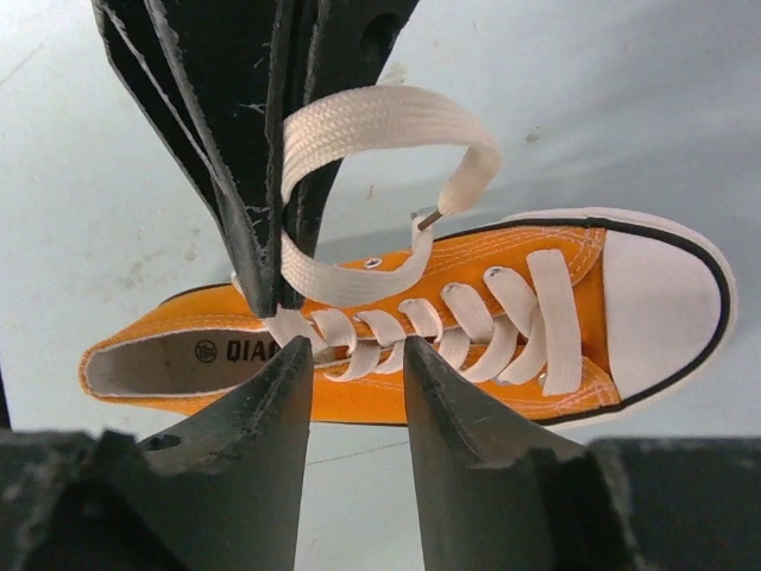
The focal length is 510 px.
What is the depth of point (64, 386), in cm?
29.2
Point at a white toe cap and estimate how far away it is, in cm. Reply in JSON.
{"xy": [662, 290], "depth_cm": 17.8}
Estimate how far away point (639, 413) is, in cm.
21.9
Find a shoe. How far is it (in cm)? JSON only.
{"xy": [572, 303], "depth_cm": 17.2}
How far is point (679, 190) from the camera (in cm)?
21.5
